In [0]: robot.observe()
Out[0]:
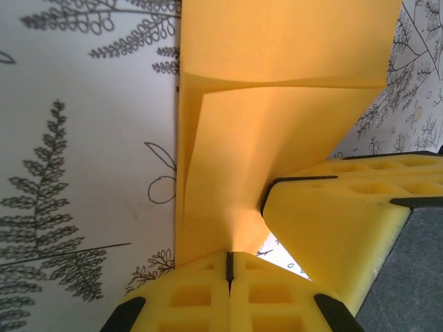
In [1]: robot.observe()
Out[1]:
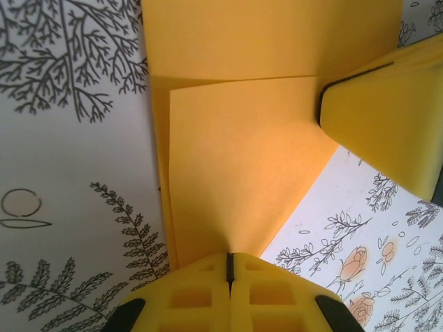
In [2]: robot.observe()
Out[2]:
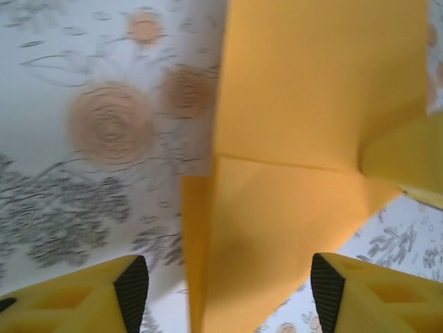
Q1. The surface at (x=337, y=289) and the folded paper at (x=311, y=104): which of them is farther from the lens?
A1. folded paper at (x=311, y=104)

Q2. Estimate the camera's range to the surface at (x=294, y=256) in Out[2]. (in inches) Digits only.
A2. 4.7

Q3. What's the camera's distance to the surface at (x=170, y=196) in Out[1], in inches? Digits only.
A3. 3.1

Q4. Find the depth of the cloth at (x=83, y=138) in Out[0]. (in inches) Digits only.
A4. 2.1

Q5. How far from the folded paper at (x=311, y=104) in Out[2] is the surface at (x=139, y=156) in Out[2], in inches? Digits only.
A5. 3.5

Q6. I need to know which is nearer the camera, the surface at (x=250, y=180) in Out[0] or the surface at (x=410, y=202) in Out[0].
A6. surface at (x=410, y=202) in Out[0]

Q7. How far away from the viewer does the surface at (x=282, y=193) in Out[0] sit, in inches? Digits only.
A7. 3.4

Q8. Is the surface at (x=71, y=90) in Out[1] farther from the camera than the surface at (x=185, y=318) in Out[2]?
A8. No

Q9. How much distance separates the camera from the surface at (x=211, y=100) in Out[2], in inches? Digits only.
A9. 6.1

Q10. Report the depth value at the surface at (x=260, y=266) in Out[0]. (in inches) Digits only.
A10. 3.1

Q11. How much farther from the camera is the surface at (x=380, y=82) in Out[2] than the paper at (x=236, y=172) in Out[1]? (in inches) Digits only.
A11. 2.0

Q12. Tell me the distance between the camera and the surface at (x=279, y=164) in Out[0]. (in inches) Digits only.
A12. 3.7

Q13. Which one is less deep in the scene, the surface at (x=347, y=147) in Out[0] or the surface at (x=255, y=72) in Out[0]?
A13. surface at (x=255, y=72) in Out[0]

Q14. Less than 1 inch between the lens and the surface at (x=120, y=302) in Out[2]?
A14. No

